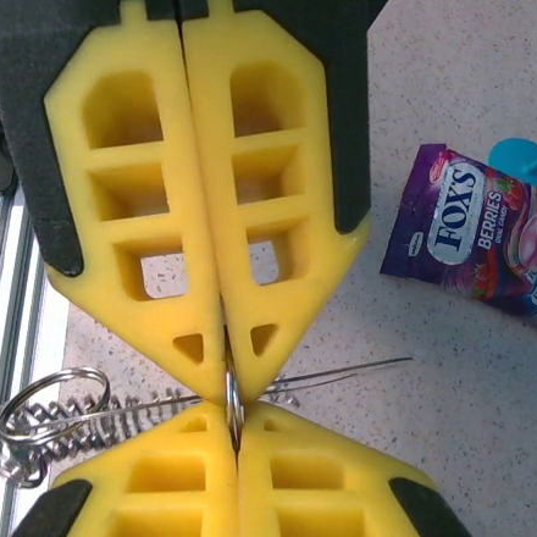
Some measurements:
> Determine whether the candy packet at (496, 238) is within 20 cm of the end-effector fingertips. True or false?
False.
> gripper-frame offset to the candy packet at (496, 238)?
21.8 cm to the right, then 9.5 cm down, then 29.1 cm forward.
